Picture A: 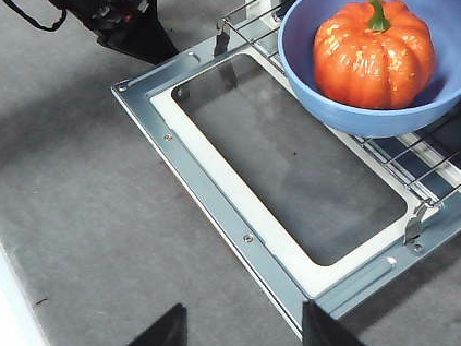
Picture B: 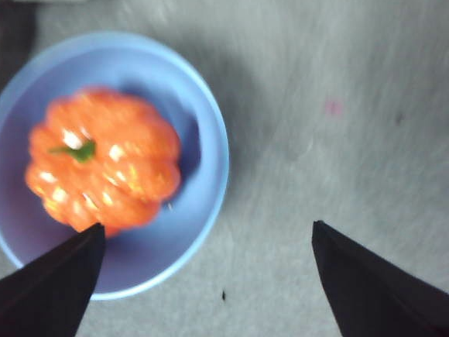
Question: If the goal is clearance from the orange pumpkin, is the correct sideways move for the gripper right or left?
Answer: right

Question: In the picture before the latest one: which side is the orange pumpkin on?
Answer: right

